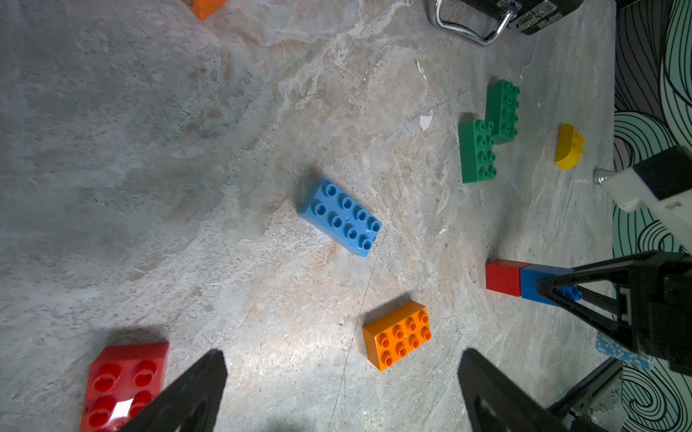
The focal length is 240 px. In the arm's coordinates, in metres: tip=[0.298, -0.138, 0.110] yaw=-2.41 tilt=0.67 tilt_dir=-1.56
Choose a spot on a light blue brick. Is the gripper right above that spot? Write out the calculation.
Light blue brick: pixel (330, 209)
Spot straight below the gripper: (279, 292)
Gap right in the picture ~ 0.033 m
Gap up in the picture ~ 0.059 m
Picture right, in the arm's axes = (cos(yaw), sin(yaw)) = (cos(-2.41), sin(-2.41)) = (-0.744, -0.668)
Picture up, in the arm's axes = (-sin(yaw), cos(yaw)) = (0.668, -0.744)
Move = gap right * picture right + gap up * picture up = 0.033 * (-0.744, -0.668) + 0.059 * (0.668, -0.744) = (0.015, -0.066) m
New position = tip + move = (0.298, -0.138) + (0.015, -0.066) = (0.313, -0.204) m
Distance to move = sqrt(0.015**2 + (-0.066)**2) = 0.068 m
Lined up (within 0.02 m)? 0.068 >= 0.02, so no
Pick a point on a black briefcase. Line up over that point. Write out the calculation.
Black briefcase: pixel (524, 15)
Spot straight below the gripper: (279, 292)
Gap right in the picture ~ 0.288 m
Gap up in the picture ~ 0.285 m
Picture right, in the arm's axes = (cos(yaw), sin(yaw)) = (cos(-2.41), sin(-2.41)) = (-0.744, -0.668)
Picture up, in the arm's axes = (-sin(yaw), cos(yaw)) = (0.668, -0.744)
Move = gap right * picture right + gap up * picture up = 0.288 * (-0.744, -0.668) + 0.285 * (0.668, -0.744) = (-0.024, -0.404) m
New position = tip + move = (0.298, -0.138) + (-0.024, -0.404) = (0.274, -0.542) m
Distance to move = sqrt((-0.024)**2 + (-0.404)**2) = 0.405 m
Already lined up (within 0.02 m)? 0.405 >= 0.02, so no
